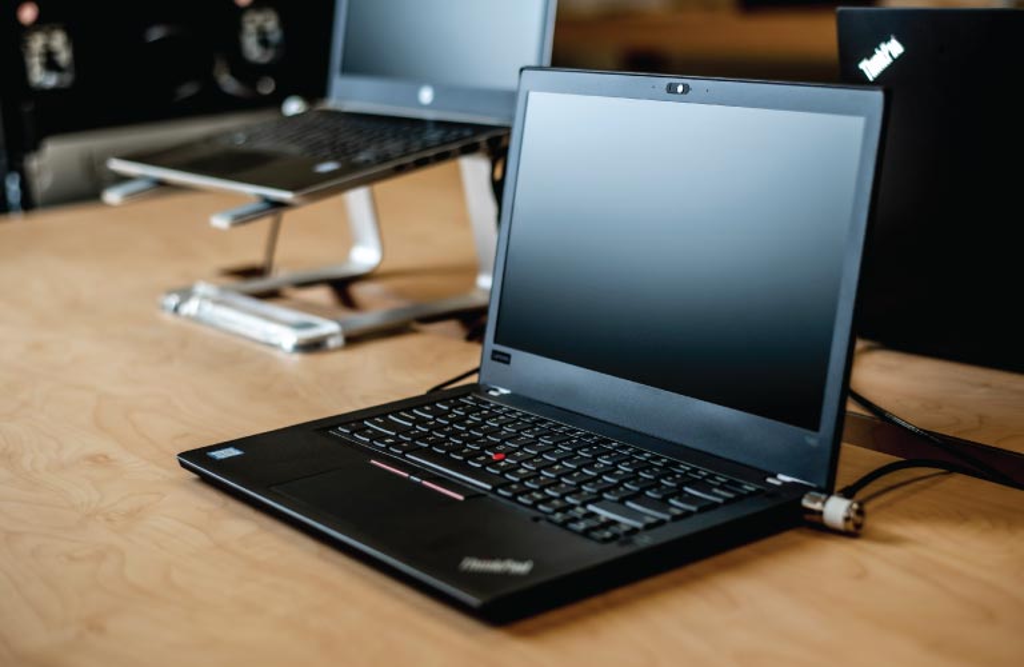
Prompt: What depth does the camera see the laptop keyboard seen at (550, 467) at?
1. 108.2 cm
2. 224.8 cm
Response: 1. 108.2 cm

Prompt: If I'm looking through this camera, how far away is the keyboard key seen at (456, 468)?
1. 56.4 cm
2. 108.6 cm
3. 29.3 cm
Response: 2. 108.6 cm

